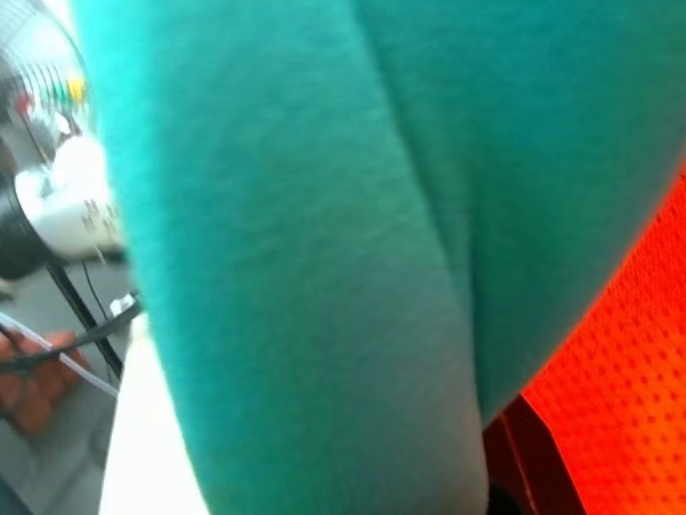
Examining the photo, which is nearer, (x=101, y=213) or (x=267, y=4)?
(x=267, y=4)

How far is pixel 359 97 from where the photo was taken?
0.053m

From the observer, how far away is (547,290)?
2.34 inches

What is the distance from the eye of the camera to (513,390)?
0.063m

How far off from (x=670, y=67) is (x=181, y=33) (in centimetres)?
5.0

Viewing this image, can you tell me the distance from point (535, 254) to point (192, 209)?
3.7cm

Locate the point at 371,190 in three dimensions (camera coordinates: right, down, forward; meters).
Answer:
(0.003, -0.007, 0.053)

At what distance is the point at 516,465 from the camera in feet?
0.206

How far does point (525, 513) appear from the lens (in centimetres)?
5.8

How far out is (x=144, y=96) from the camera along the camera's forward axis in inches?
1.97

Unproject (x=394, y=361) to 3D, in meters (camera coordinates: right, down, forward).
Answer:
(0.005, 0.011, 0.054)

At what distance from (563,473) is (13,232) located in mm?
309

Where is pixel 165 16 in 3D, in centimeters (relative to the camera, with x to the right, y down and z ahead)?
(-1.6, -2.2, 4.9)

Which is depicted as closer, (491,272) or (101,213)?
(491,272)

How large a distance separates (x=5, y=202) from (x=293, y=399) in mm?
302

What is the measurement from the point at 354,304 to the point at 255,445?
18 mm

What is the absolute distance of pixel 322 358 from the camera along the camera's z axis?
0.170ft

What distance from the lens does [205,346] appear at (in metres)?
0.053

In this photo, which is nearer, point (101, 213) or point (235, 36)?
point (235, 36)

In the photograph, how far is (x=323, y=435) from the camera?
0.052 meters
